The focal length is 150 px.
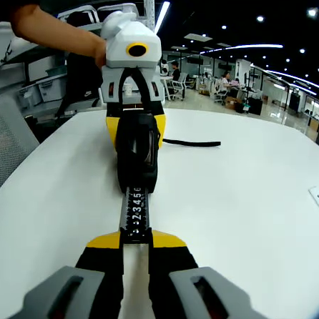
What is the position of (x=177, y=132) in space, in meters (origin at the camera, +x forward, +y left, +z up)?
(0.355, -0.044, 0.065)

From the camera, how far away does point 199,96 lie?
5084mm

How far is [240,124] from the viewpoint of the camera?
47.0 centimetres

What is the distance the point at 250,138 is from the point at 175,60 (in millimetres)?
6124

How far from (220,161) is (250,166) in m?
0.063

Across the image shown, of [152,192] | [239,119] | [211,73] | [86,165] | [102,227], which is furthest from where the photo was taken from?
[211,73]

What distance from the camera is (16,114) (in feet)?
0.717

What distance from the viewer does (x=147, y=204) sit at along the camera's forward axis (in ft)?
0.484

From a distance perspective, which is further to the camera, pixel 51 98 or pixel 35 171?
pixel 51 98

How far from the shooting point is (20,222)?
112 millimetres

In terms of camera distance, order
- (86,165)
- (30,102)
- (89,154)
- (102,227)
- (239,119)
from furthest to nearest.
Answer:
(30,102), (239,119), (89,154), (86,165), (102,227)

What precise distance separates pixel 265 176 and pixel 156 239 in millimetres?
241

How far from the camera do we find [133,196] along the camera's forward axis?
0.512 feet

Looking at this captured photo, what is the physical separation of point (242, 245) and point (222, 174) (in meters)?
0.122

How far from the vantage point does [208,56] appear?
497.3cm

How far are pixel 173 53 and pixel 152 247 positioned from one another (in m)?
6.514

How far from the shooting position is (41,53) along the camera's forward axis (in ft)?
2.981

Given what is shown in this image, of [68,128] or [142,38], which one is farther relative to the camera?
[68,128]

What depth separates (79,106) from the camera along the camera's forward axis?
34.44 inches

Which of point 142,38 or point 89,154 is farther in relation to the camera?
point 89,154

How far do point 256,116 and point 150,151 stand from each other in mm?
4835

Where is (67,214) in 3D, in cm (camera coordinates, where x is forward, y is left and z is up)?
(14.2, 10.4, -6.4)

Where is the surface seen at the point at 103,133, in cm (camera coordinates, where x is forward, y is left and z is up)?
(32.8, 12.8, 6.1)
